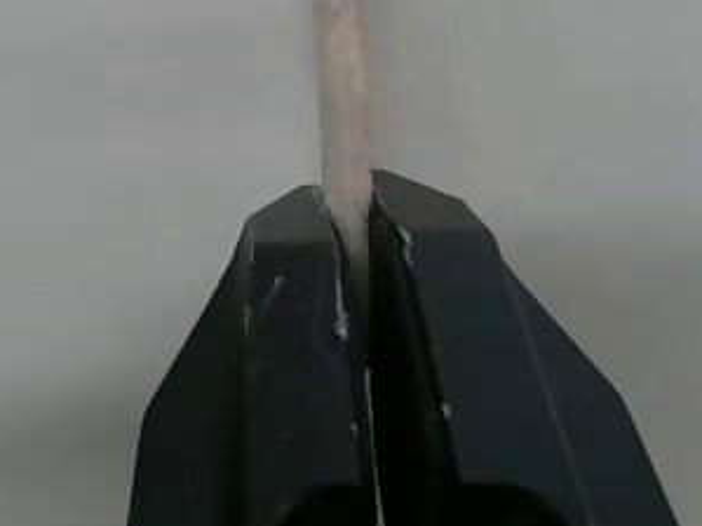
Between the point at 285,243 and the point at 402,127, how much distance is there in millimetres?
36

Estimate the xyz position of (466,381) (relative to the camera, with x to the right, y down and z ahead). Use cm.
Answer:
(0.8, 0.8, 6.7)

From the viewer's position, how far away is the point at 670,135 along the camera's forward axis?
11.1 centimetres

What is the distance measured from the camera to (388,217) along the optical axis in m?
0.08

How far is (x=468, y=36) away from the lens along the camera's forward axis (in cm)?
10.9

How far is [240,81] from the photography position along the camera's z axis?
110 millimetres

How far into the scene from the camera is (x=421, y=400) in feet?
0.22

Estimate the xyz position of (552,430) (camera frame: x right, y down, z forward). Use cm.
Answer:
(1.4, 1.1, 6.6)

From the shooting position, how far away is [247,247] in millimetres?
78

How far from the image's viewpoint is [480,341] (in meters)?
0.07

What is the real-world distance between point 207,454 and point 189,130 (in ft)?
0.17

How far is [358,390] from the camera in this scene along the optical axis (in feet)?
0.22

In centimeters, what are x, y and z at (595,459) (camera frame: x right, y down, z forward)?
(1.6, 1.3, 6.6)

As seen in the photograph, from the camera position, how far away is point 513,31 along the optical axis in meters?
0.11

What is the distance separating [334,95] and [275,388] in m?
0.04
